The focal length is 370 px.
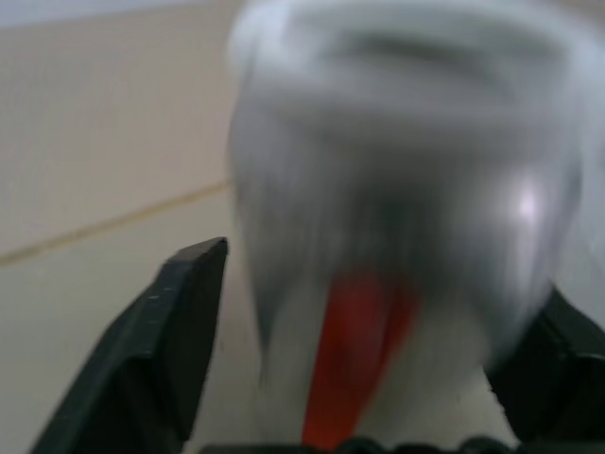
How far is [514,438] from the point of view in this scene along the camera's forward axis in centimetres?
7.7

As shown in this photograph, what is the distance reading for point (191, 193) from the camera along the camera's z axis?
184mm

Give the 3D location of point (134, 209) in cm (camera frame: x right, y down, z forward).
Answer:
(-8.0, -0.9, 17.5)

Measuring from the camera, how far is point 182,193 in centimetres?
18.4

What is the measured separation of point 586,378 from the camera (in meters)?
0.063

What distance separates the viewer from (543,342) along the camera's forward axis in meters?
0.069

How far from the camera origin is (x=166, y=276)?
74 millimetres

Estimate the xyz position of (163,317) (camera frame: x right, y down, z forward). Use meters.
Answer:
(-0.025, 0.015, 0.065)

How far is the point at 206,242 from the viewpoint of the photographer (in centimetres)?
9.7

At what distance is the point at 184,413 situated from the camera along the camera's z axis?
6.7 centimetres

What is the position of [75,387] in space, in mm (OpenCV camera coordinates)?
(-37, 26, 59)

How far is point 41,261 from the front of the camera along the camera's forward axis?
151mm
